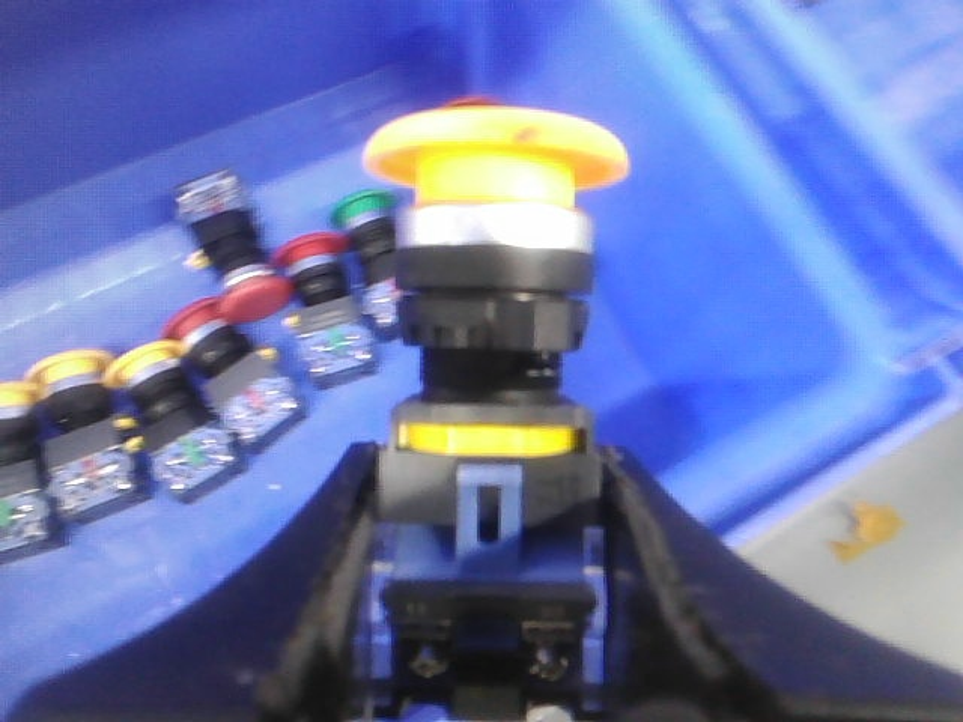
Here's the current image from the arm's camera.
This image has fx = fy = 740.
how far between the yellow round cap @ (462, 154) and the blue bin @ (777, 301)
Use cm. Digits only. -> 22.6
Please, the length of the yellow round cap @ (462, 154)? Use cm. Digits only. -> 3.3
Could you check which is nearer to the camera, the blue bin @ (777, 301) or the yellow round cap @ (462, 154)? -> yellow round cap
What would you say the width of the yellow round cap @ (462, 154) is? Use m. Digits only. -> 0.011
